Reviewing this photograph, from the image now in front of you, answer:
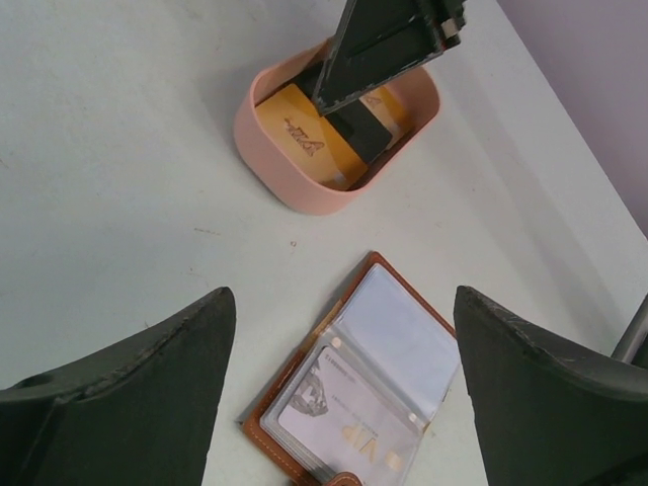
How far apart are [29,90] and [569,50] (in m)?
0.685

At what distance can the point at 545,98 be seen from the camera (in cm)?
58.7

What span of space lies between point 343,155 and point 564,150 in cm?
38.9

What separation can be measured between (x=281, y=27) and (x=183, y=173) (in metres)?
0.176

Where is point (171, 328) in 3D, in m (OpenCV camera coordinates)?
(-0.036, 0.021, 0.106)

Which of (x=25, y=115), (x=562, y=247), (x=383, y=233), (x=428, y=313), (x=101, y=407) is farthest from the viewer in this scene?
(x=562, y=247)

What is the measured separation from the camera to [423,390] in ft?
0.953

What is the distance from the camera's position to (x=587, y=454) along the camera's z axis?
0.211ft

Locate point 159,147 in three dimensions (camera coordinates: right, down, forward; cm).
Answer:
(-10.1, -5.9, 27.4)

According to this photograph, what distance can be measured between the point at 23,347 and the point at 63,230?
6.0 cm

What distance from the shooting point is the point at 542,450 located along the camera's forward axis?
0.080 meters

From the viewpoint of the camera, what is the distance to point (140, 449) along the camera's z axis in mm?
83

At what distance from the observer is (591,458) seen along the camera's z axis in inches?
2.48

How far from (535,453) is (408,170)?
320 mm

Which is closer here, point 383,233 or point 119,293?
point 119,293

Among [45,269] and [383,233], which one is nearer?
[45,269]

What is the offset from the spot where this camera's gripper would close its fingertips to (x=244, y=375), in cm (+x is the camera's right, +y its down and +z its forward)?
(-5.1, 5.6, 9.8)

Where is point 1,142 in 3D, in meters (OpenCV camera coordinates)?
(-0.165, -0.052, 0.231)

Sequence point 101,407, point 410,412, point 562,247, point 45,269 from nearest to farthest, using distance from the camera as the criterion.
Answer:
point 101,407
point 45,269
point 410,412
point 562,247

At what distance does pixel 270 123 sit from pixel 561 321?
1.098 feet

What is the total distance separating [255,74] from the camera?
0.336 metres

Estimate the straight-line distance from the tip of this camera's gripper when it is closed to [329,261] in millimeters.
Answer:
156

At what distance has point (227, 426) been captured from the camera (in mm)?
233

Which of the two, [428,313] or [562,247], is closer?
[428,313]

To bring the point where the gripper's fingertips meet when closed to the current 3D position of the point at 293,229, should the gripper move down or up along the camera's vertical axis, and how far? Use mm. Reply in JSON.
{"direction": "up", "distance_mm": 28}

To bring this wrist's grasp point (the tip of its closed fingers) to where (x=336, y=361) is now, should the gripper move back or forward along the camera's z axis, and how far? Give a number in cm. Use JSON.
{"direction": "forward", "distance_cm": 11.5}

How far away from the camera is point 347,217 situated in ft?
1.076
